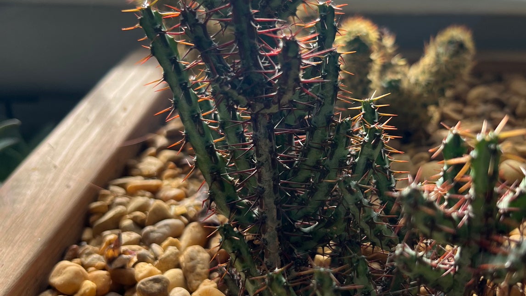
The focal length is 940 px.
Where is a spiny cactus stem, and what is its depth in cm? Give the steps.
Location: (193, 120)
Edge pixels: (145, 4), (246, 224)
Apparent span = sqrt((246 - 145)**2 + (224 - 4)**2) = 242 px
Physical span ~ 7.6 cm
Depth = focal length * physical span / apparent span = 940 * 7.6 / 242 = 29.5 cm
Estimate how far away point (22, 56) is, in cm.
56.7
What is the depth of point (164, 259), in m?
0.371
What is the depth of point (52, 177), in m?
0.406
